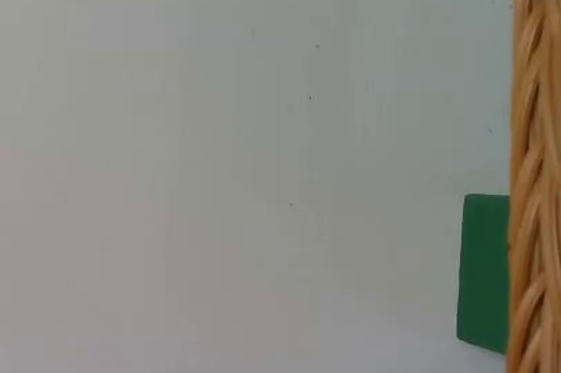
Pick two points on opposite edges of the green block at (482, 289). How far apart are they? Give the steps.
Real span ~ 4.9 cm
Endpoints: (482, 194), (482, 348)
Span in pixels = 348 - 194 = 154 px
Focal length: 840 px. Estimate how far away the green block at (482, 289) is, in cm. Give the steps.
Distance from the camera = focal length * real span / span in pixels = 840 * 4.9 / 154 = 26.7 cm
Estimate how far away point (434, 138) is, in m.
0.306
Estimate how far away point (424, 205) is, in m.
0.298
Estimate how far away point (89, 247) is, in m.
0.239
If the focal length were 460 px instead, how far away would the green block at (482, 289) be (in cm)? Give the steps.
Distance from the camera = focal length * real span / span in pixels = 460 * 4.9 / 154 = 14.6 cm
